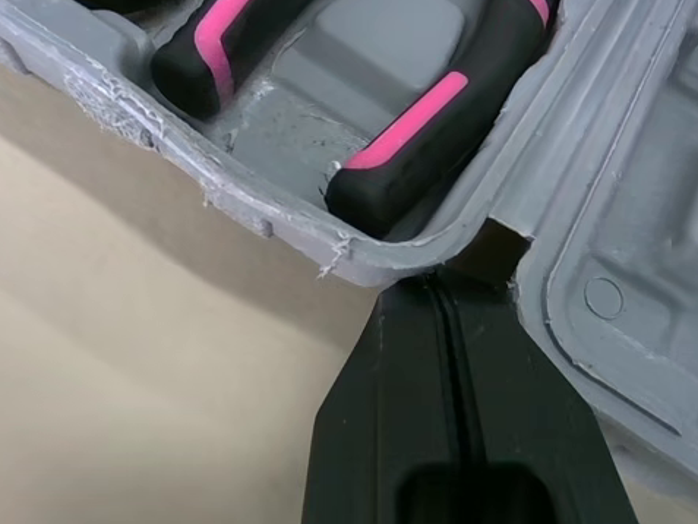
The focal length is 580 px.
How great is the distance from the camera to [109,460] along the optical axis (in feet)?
0.302

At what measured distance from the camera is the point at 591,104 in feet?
0.321

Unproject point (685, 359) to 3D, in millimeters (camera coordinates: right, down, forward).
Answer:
(59, 17, 98)

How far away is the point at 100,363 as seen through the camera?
9.7cm

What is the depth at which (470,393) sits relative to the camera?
6.3 centimetres

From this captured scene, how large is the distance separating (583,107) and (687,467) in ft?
0.194

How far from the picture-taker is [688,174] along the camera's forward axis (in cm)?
11.2

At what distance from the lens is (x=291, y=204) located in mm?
87

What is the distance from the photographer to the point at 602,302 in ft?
0.323

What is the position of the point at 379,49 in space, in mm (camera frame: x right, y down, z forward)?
(6, -41, 111)

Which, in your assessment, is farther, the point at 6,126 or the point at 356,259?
the point at 6,126

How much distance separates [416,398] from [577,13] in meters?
0.082

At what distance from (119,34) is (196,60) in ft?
0.042

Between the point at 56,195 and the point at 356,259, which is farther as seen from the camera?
the point at 56,195

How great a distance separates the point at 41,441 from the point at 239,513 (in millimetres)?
32

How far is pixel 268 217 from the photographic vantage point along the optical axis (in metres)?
0.089

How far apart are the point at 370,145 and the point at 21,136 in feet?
0.206

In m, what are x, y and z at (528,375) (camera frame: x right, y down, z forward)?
(0.020, 0.013, 0.065)

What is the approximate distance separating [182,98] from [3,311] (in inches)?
1.79

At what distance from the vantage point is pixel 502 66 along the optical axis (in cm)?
9.9
